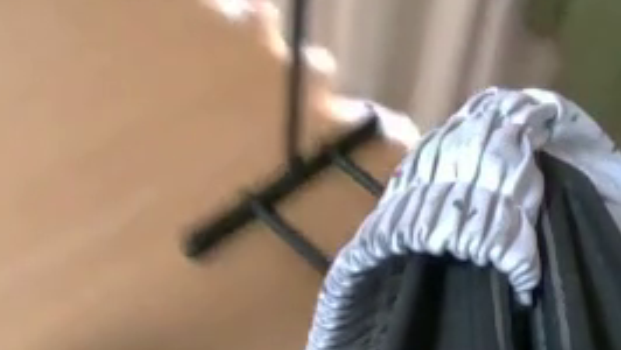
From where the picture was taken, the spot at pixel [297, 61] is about 126.4 centimeters away.
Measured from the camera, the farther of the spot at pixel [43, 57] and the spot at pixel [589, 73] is the spot at pixel [43, 57].
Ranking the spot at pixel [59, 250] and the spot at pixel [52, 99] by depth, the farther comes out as the spot at pixel [52, 99].
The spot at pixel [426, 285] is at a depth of 9.8 centimeters.
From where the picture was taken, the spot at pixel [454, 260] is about 9.9 centimeters away.
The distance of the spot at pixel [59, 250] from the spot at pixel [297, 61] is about 45.2 centimeters.
